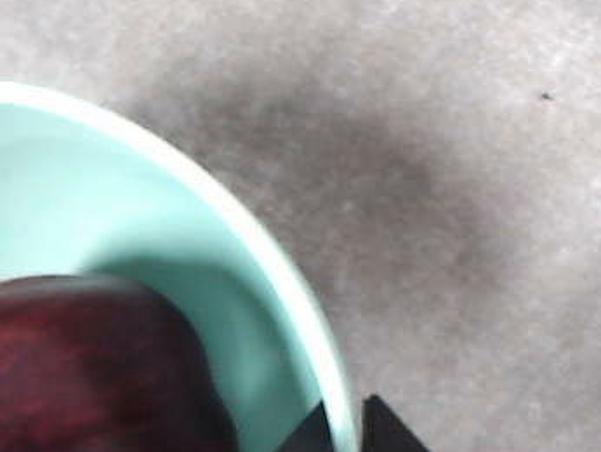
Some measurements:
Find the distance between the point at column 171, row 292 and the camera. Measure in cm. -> Around 15.0 centimetres.
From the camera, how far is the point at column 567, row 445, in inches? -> Around 5.7 inches.
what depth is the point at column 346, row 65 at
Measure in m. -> Around 0.163 metres.
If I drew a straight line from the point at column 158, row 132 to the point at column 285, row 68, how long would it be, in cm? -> Around 3.2 centimetres.
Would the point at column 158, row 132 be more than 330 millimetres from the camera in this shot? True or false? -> False.
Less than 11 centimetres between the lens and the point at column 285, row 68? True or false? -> False.
